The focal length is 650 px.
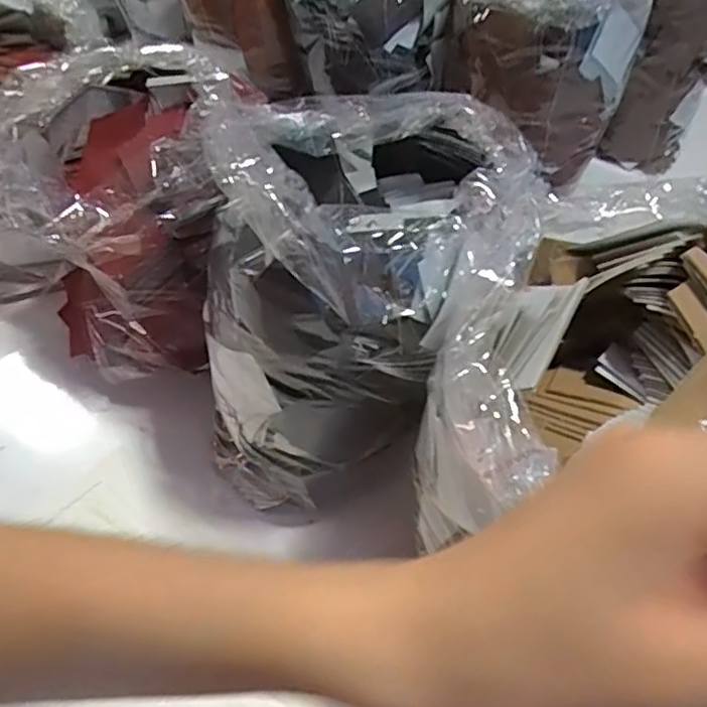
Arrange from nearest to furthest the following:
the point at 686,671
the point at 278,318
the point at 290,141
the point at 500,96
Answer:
the point at 686,671, the point at 278,318, the point at 290,141, the point at 500,96

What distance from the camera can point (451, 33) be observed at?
69.2 cm

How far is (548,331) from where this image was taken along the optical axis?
32.8cm

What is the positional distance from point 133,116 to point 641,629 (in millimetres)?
498

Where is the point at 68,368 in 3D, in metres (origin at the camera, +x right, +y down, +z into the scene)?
(-0.241, 0.012, 0.552)

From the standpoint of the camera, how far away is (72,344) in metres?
0.545

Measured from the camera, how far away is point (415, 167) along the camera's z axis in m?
0.462

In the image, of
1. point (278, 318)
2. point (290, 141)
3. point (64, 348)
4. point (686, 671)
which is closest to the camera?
point (686, 671)

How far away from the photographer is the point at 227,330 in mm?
372

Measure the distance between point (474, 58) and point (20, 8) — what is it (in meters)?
0.455

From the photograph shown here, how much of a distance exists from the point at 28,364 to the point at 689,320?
517mm

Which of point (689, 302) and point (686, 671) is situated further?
point (689, 302)

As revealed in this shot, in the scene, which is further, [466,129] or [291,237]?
[466,129]

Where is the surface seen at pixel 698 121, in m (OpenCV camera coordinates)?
(0.438, -0.295, 0.827)

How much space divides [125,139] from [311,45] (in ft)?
1.057

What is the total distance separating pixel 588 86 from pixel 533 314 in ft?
1.400

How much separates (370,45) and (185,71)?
0.260m

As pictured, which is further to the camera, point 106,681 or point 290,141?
point 290,141

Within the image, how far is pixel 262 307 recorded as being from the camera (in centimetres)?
34.0

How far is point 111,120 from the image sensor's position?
0.512m

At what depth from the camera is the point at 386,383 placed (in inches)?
14.50

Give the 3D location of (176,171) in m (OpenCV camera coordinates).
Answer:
(-0.113, -0.116, 0.415)

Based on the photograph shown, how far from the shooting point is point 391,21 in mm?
679
